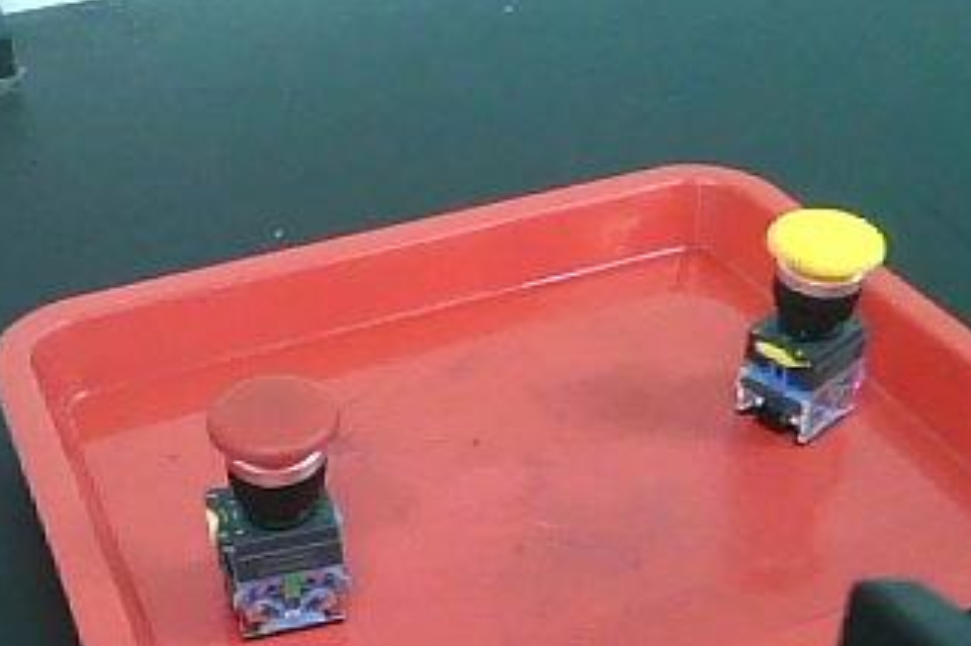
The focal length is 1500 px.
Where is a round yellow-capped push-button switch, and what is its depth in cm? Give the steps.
Position in the image: (826, 244)
Edges: (769, 247), (884, 247)
Size in pixels = 884 - 769 = 115 px
Actual size ≈ 3.8 cm
Distance from the camera = focal length * actual size / size in pixels = 1500 * 3.8 / 115 = 49.6 cm
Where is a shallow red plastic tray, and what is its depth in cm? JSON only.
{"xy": [590, 553], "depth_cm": 49.0}
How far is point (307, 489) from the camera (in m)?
0.43
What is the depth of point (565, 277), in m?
0.63
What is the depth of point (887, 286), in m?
0.57
